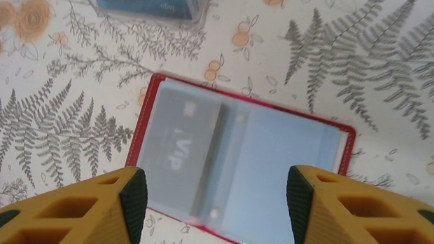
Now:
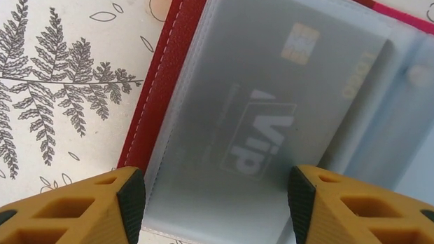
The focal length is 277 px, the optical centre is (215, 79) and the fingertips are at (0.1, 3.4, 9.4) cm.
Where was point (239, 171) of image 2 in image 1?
[172, 167]
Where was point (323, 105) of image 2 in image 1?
[203, 133]
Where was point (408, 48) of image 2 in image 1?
[233, 106]
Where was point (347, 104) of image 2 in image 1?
[212, 131]
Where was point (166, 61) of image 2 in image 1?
[142, 121]
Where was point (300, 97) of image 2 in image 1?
[193, 130]
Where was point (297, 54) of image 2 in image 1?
[189, 112]
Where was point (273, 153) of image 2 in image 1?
[185, 157]
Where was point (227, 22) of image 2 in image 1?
[162, 103]
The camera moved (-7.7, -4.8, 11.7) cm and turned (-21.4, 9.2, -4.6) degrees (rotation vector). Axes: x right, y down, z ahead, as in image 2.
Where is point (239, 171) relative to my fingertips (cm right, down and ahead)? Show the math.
Match in image 1: (172, 167)
Lens distortion: small
With the camera's turn undone = (172, 167) rotated by (21.4, -9.2, 4.6) degrees = (125, 56)
Disparity in y = 56 - 171 = -115 px
Pixels from centre = 56 - 79 = -23 px
Depth = (focal length * move down - pixels from centre * move ahead) / disparity = (277 * (-4.8) - (-23) * 11.7) / (-115) = (-1329.6 - (-269.1)) / (-115) = -1060.5 / (-115) = 9.2 cm
Right of the camera = (x - centre x) * depth / focal length = (239 - 215) * 9.2 / 277 = 0.8 cm
Down from the camera = (y - centre y) * depth / focal length = (171 - 79) * 9.2 / 277 = 3.1 cm
Offset = (right, down, depth) - fingertips = (0.8, 3.1, 9.2) - (0.1, 3.4, 9.4) = (0.7, -0.3, -0.2) cm
Between the fingers? yes
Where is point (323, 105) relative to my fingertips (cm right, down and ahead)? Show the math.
Match in image 1: (203, 133)
Lens distortion: small
With the camera's turn undone = (203, 133) rotated by (21.4, -9.2, 4.6) degrees = (157, 25)
Disparity in x = 157 - 323 = -166 px
Pixels from centre = 157 - 215 = -58 px
Depth = (focal length * move right - pixels from centre * move ahead) / disparity = (277 * (-7.7) - (-58) * 11.7) / (-166) = (-2132.9 - (-678.6)) / (-166) = -1454.3 / (-166) = 8.8 cm
Right of the camera = (x - centre x) * depth / focal length = (323 - 215) * 8.8 / 277 = 3.4 cm
Down from the camera = (y - centre y) * depth / focal length = (105 - 79) * 8.8 / 277 = 0.8 cm
Offset = (right, down, depth) - fingertips = (3.4, 0.8, 8.8) - (0.1, 3.4, 9.4) = (3.3, -2.6, -0.6) cm
Between the fingers? no
